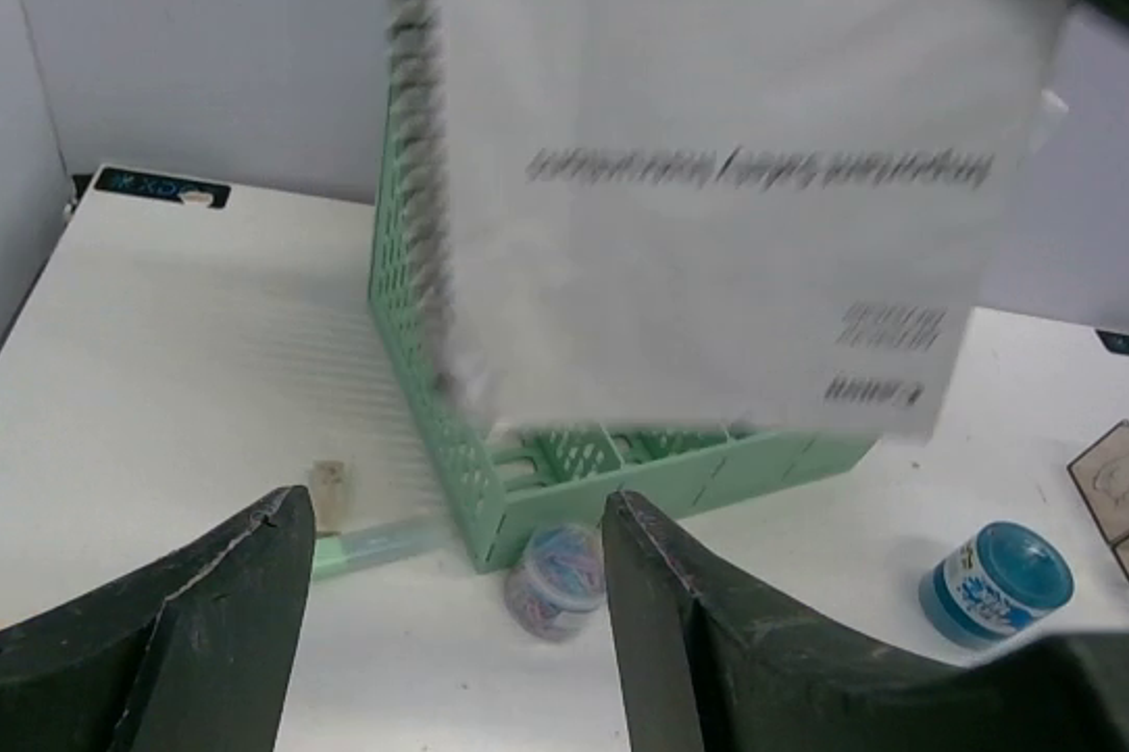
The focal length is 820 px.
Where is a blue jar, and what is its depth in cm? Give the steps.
Location: (1007, 578)
Opposite edges: (942, 632), (1049, 545)
Size in the image = √((1049 - 942)² + (632 - 545)²) = 138 px
Physical size ≈ 9.0 cm
Distance = focal length · physical size / size in the image = 820 · 9.0 / 138 = 53.5 cm
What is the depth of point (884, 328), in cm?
26.2
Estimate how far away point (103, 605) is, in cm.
8.9
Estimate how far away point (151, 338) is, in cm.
60.3
